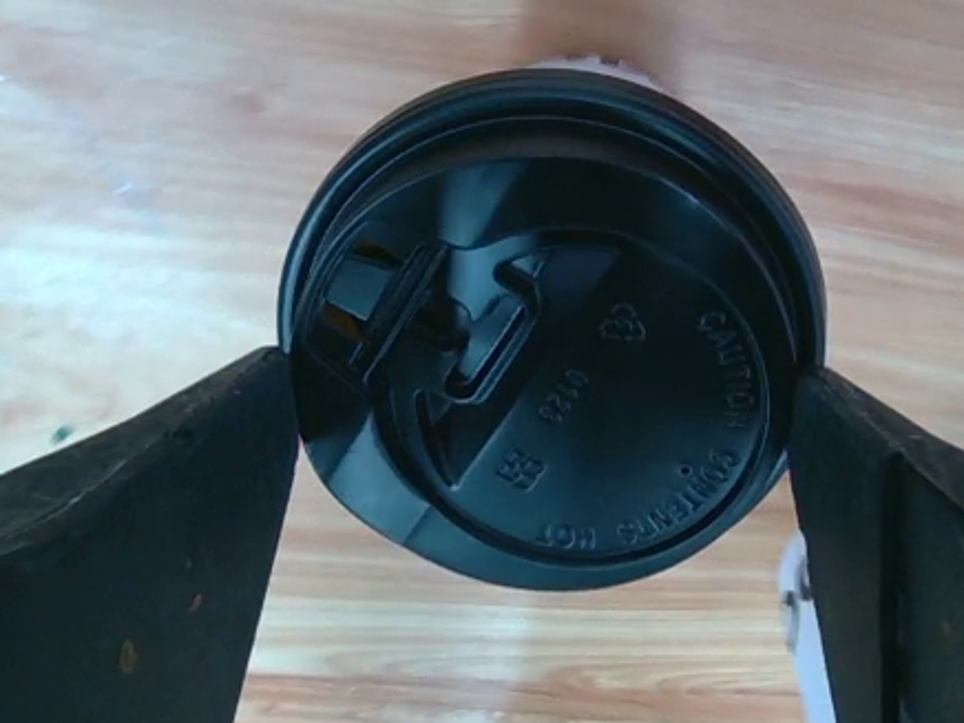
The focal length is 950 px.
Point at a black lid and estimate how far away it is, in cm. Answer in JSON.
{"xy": [551, 275], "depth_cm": 13.8}
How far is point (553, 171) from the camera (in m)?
0.133
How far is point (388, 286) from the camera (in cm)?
13.8
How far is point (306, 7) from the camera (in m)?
0.239
